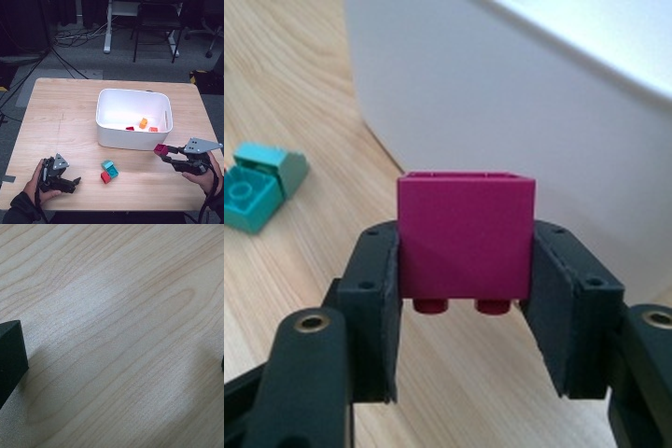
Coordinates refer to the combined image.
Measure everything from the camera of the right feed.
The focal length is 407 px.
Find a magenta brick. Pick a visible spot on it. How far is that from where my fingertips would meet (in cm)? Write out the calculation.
Where the fingertips would meet: at (461, 248), depth ≈ 11.2 cm
Magenta brick: at (465, 240), depth ≈ 9.5 cm
Ahead = object depth − fingertip depth = 9.5 − 11.2 = -1.7 cm
Right of the fingertips ≈ 0.0 cm
Down from the fingertips ≈ -0.3 cm
Straight-line distance = √(ahead² + right² + down²) = √((-1.7)² + 0.0² + (-0.3)²) = 1.7 cm
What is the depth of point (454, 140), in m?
0.195
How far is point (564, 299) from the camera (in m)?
0.076
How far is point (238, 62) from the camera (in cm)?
36.7
